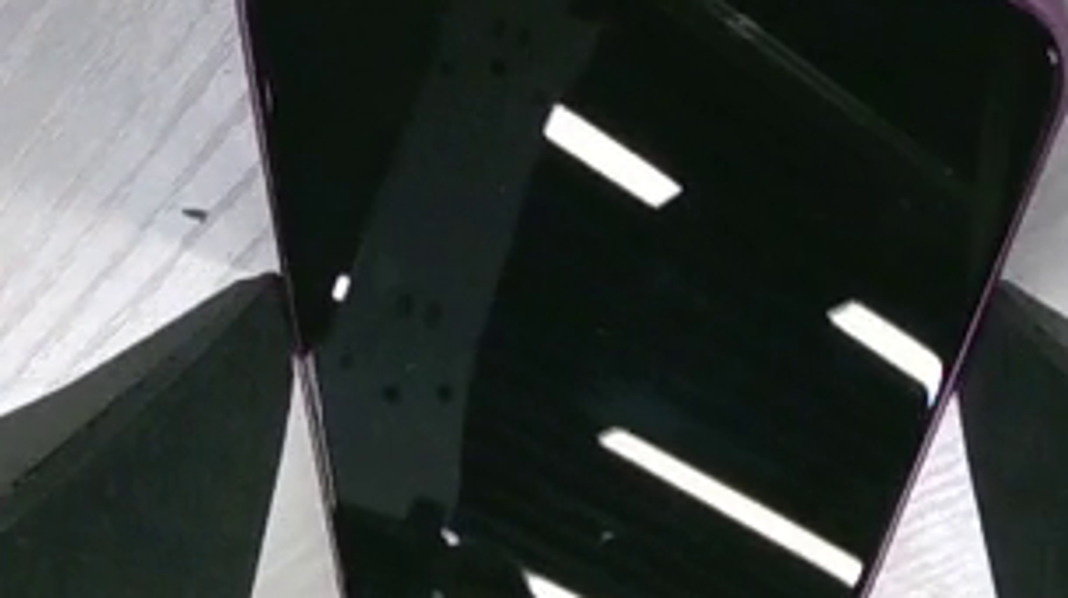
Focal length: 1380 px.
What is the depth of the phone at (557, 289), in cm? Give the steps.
Physical size ≈ 7.0 cm
Opposite edges: (281, 258), (966, 337)
Size in the image = √((966 - 281)² + (337 - 258)²) = 690 px
Distance = focal length · physical size / size in the image = 1380 · 7.0 / 690 = 14.0 cm
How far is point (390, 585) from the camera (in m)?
0.184
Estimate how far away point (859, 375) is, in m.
0.144
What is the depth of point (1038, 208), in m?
0.139
